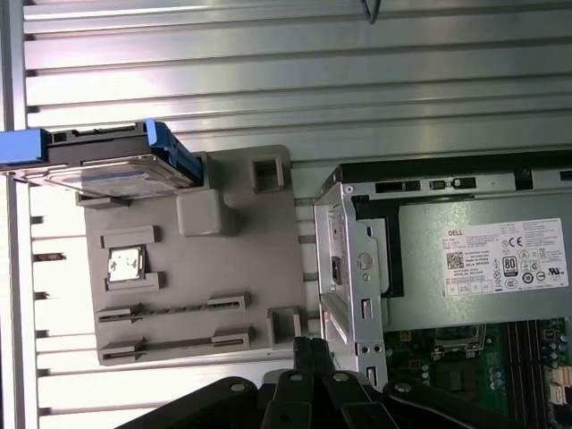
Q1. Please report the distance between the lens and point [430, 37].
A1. It's about 15.1 inches away.

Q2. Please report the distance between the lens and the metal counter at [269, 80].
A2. It's about 14.9 inches away.

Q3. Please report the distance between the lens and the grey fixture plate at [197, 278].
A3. It's about 14.2 inches away.

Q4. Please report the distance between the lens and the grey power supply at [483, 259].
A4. It's about 8.5 inches away.

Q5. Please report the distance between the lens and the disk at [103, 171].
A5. It's about 9.4 inches away.

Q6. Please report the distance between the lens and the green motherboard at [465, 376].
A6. It's about 13.7 inches away.

